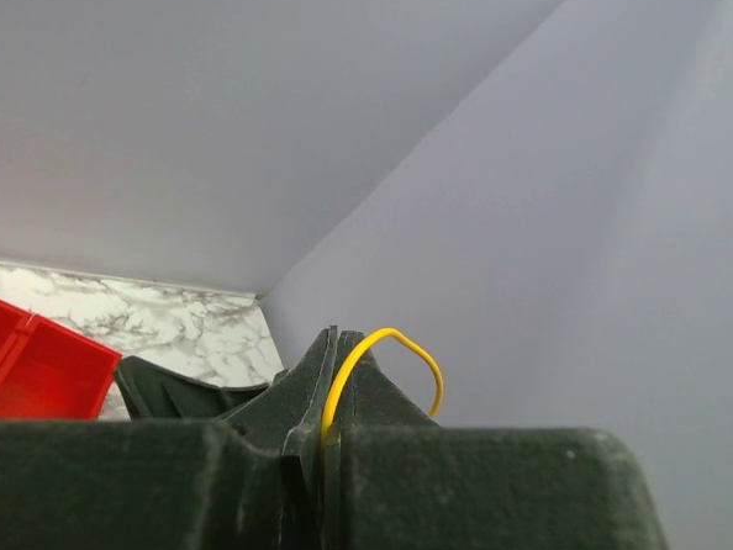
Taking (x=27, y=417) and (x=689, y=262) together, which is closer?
(x=27, y=417)

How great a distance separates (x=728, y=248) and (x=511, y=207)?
302mm

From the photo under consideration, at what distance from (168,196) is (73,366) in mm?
288

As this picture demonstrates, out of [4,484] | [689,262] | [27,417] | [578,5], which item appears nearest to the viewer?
[4,484]

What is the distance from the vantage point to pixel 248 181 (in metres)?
0.815

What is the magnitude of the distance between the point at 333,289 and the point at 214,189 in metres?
0.331

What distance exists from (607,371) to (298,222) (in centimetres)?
60.4

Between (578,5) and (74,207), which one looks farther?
(578,5)

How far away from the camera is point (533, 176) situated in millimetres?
790

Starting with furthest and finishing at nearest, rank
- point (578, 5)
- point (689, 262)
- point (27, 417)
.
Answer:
point (578, 5), point (689, 262), point (27, 417)

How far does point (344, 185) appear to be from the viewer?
3.054 feet

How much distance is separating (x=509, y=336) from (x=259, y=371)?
1.585 ft

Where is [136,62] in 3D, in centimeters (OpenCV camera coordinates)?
(-27.7, -25.6, 57.9)

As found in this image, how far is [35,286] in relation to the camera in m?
0.722

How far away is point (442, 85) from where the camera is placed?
0.833 m

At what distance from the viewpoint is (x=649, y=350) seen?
66.0 centimetres

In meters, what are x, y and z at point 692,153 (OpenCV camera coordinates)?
(0.447, -0.167, 0.661)

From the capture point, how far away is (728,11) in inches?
25.94

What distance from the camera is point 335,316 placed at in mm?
1000

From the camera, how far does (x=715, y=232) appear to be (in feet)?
2.080

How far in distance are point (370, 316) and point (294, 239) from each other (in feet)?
0.742

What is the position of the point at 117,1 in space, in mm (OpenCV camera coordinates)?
(-269, -295, 520)
